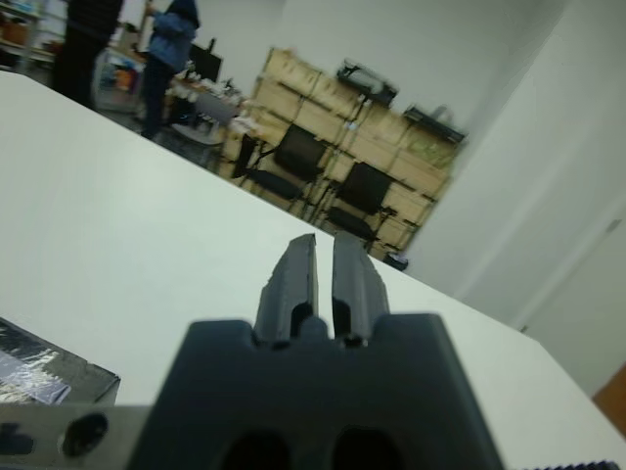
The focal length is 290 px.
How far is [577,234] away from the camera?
222.8 cm

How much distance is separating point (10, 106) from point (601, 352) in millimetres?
3077

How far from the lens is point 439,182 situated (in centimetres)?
258.3

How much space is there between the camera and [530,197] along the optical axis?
7.426 ft

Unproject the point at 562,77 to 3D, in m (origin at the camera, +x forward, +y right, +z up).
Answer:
(2.027, 1.719, 1.242)

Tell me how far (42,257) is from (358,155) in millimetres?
2606

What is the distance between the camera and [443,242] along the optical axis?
100.14 inches

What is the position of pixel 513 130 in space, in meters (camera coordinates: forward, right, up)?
(2.194, 1.445, 0.916)

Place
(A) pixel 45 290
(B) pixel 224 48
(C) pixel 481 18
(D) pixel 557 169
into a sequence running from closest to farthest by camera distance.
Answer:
(A) pixel 45 290 < (D) pixel 557 169 < (C) pixel 481 18 < (B) pixel 224 48

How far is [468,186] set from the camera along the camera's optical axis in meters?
2.38

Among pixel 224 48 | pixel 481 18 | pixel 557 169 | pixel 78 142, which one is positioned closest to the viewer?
pixel 78 142

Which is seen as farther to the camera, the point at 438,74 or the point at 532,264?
the point at 438,74

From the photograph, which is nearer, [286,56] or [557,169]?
[557,169]

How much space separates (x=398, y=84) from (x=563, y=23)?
4.288 ft

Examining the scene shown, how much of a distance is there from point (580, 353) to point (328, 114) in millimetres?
2841

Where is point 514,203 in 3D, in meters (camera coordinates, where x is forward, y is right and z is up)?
(2.303, 1.527, 0.383)

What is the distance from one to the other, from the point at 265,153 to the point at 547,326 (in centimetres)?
273.3

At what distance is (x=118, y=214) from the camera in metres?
0.34

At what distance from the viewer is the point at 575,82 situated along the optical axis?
201.3 cm

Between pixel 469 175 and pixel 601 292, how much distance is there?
1276 millimetres

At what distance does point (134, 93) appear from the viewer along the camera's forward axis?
12.036ft

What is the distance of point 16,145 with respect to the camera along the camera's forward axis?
1.178ft

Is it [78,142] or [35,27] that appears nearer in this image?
[78,142]
